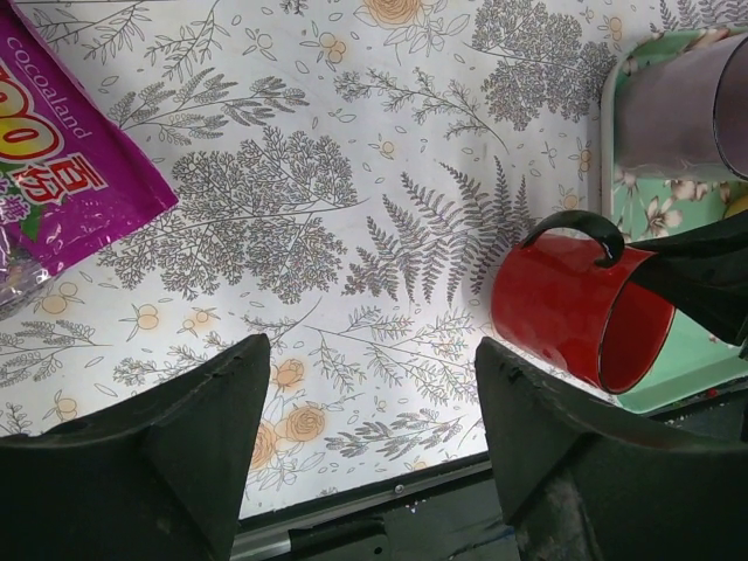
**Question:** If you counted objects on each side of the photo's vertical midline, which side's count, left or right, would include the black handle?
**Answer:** right

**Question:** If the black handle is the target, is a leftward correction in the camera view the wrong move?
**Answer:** yes

